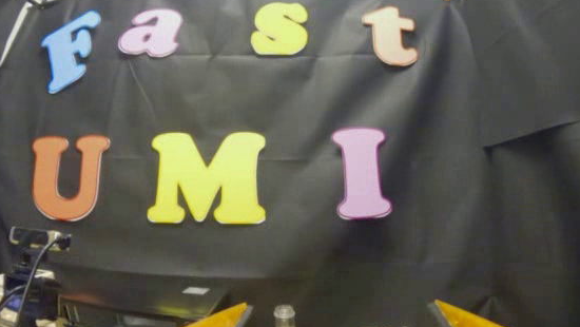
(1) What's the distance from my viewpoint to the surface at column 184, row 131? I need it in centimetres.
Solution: Estimated at 102.5 centimetres.
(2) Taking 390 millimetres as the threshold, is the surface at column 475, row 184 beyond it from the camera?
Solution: yes
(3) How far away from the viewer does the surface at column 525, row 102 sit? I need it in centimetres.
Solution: Approximately 78.6 centimetres.
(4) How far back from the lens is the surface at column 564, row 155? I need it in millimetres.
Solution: Estimated at 637 millimetres.
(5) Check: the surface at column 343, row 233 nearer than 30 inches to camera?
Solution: no
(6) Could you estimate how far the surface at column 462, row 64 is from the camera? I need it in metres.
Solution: Depth: 1.071 metres.
